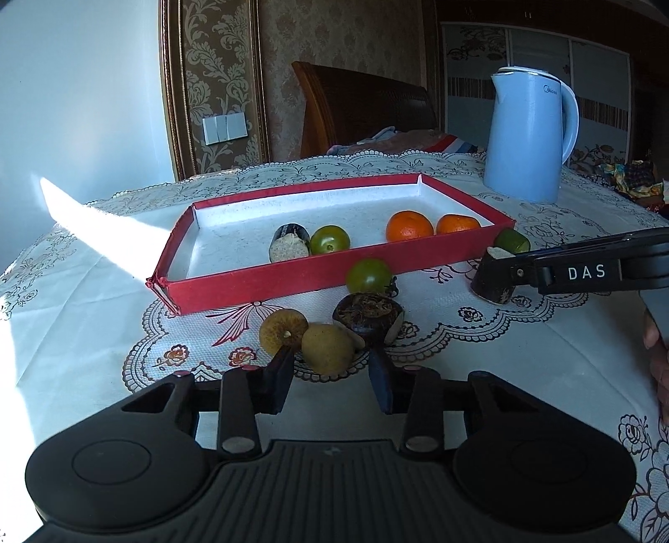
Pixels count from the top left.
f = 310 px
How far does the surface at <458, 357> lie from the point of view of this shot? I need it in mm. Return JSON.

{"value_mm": 175}

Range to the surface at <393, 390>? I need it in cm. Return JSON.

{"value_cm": 9.8}

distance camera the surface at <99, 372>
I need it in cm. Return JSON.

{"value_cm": 16.4}

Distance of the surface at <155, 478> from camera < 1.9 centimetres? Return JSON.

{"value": false}

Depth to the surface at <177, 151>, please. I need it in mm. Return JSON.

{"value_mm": 783}

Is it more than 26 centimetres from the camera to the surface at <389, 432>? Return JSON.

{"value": false}

